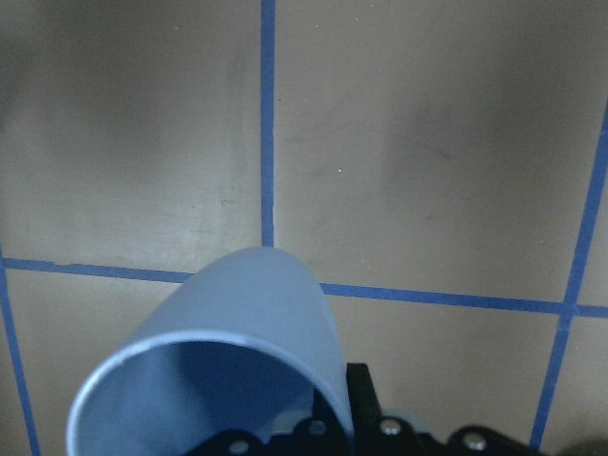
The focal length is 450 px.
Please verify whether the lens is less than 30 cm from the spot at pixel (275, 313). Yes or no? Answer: Yes.
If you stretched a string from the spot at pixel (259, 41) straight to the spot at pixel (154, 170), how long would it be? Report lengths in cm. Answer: 12.9 cm.
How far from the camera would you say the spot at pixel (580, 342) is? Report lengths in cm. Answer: 35.6 cm.
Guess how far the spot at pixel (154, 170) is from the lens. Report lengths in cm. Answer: 35.7 cm.
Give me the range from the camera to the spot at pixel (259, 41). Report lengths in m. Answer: 0.317 m.
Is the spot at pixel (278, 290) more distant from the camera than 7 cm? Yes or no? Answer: Yes.
